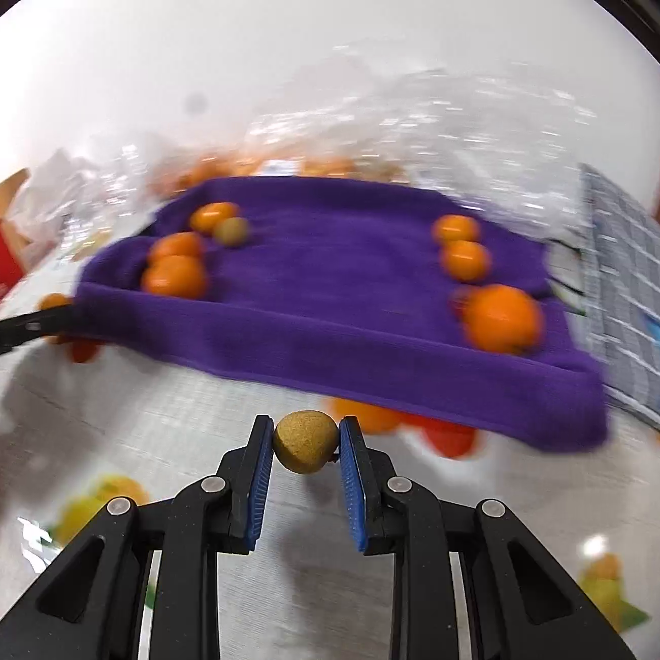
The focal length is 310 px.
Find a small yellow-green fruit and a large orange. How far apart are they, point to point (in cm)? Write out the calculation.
Small yellow-green fruit: at (306, 436), depth ≈ 10.8 cm
Large orange: at (501, 317), depth ≈ 13.6 cm
Gap across the image ≈ 11.0 cm
Depth gap = 13.6 - 10.8 = 2.8 cm
Straight-line distance = √(gap across the image² + depth gap²) = √(11.0² + 2.8²) = 11.4 cm
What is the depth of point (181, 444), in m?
0.141
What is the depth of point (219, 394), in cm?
16.2
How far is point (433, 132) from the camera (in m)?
0.264
